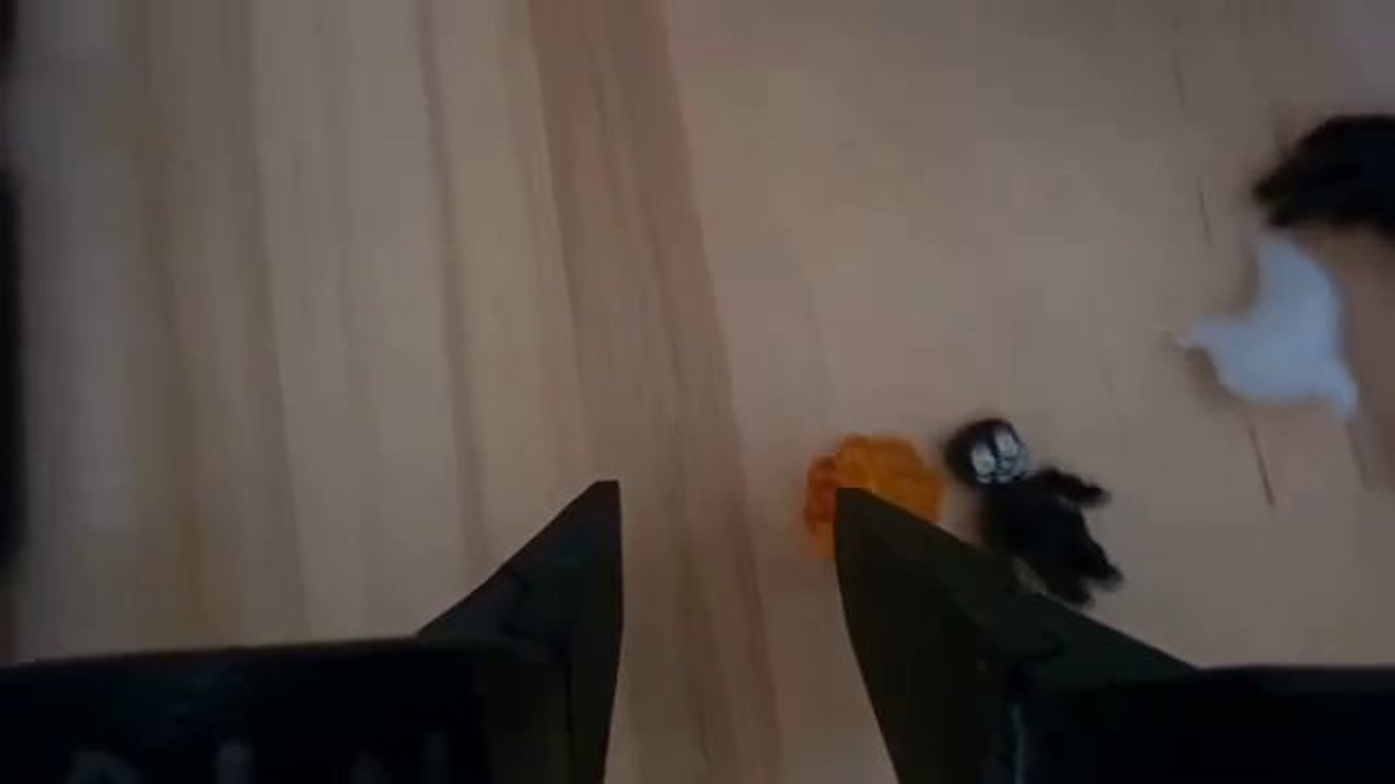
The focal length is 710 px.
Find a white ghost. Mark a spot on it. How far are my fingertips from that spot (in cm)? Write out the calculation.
Where the fingertips would meet: pixel (768, 522), depth ≈ 11.0 cm
White ghost: pixel (1271, 347), depth ≈ 12.1 cm
Forward = object depth - fingertip depth = 12.1 - 11.0 = 1.1 cm
Right of the fingertips ≈ 8.8 cm
Down from the fingertips ≈ -2.8 cm
Distance = √(forward² + right² + down²) = √(1.1² + 8.8² + (-2.8)²) = 9.3 cm
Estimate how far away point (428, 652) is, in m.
0.036
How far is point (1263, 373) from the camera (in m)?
0.121
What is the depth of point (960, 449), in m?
0.121
